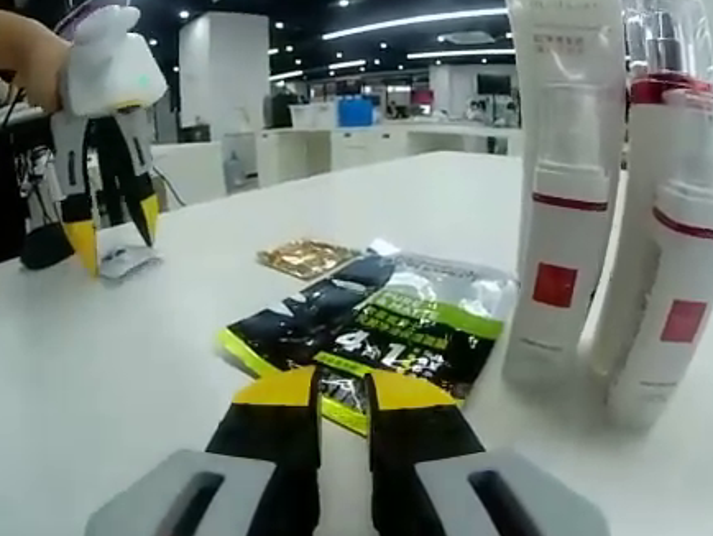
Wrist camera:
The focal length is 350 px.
**Question:** what depth is the spot at pixel (304, 321) at
**Answer:** About 19 centimetres from the camera.

**Question:** Which is farther out, the spot at pixel (347, 74) or the spot at pixel (480, 459)?
**Answer:** That's the spot at pixel (347, 74).

**Question:** Which is closer to the camera if you compare the spot at pixel (263, 76) and the spot at pixel (212, 153)?
**Answer:** I'd say the spot at pixel (212, 153).

**Question:** What's the depth to the spot at pixel (55, 101)?
**Answer:** Estimated at 16 centimetres.

**Question:** Let me know whether the spot at pixel (385, 84) is farther from the camera than 300 centimetres.
**Answer:** Yep

**Question:** How distant is the spot at pixel (263, 76) from the spot at pixel (55, 101)?
**Answer:** Best guess: 496 centimetres.

**Question:** How far apart are the spot at pixel (212, 153) and the spot at pixel (304, 321) in real space, point to point?
**Answer:** Straight line: 201 centimetres.

